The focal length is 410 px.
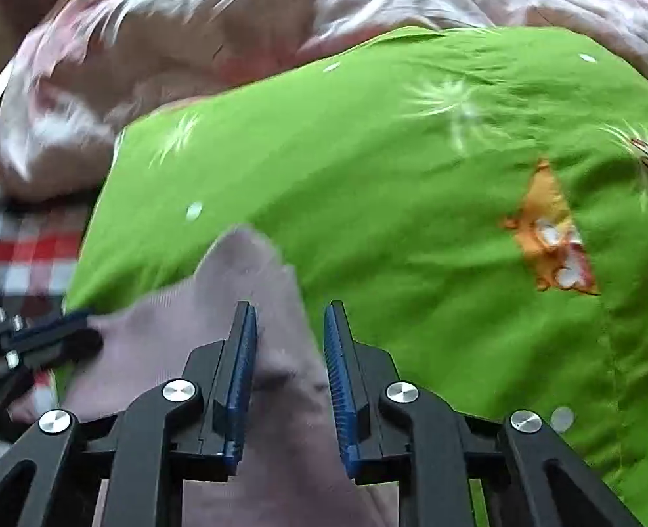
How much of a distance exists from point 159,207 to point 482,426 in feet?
0.767

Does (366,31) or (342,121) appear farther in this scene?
(366,31)

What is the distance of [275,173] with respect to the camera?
241mm

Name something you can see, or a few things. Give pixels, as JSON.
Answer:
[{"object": "pants", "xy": [254, 440]}]

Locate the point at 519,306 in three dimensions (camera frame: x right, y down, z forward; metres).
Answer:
(0.092, 0.022, 0.174)

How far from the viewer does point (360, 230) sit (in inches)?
8.20

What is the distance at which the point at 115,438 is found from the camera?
69 mm

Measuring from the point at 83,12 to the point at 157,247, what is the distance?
1.879ft

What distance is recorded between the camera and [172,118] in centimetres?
31.7

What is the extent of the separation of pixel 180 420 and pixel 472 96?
0.245 m

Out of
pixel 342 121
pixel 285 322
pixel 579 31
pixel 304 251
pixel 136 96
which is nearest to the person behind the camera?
pixel 285 322

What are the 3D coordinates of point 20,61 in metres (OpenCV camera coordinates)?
(-0.519, -0.334, 0.487)

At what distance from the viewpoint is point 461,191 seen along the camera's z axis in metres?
0.208

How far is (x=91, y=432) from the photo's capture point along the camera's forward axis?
7.1cm

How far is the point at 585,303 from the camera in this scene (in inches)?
6.59

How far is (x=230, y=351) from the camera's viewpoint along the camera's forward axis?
10.0 centimetres

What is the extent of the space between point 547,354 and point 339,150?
16.5 centimetres

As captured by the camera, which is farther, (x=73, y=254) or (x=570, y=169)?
(x=73, y=254)
